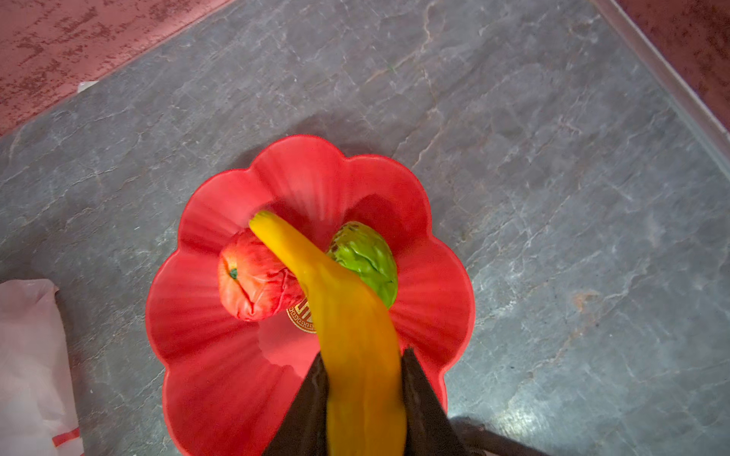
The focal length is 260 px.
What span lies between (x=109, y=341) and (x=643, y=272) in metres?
0.500

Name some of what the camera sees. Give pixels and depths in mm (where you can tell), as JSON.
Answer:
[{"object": "red dish", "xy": [205, 355], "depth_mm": 219}, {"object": "apple", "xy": [253, 284], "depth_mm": 183}, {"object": "yellow banana", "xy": [347, 308]}]

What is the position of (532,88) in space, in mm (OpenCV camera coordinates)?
(162, -117, 242)

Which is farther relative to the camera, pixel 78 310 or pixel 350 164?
pixel 78 310

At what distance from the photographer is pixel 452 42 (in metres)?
0.264

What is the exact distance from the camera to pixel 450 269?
0.181 m

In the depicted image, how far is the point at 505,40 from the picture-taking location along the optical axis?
255 millimetres

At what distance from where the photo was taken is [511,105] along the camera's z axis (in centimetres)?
24.3

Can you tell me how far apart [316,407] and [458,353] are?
0.422 feet

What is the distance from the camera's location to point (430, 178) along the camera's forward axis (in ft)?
0.800

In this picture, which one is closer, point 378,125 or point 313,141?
point 313,141

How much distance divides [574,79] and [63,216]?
22.67 inches

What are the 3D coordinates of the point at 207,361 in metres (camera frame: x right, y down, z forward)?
(-0.130, 0.111, 0.218)

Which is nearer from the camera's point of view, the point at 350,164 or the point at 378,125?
the point at 350,164

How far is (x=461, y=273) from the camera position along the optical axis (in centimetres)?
17.6

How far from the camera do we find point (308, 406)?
2.69 inches

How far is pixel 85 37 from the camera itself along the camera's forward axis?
322mm

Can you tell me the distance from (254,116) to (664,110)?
1.268 feet
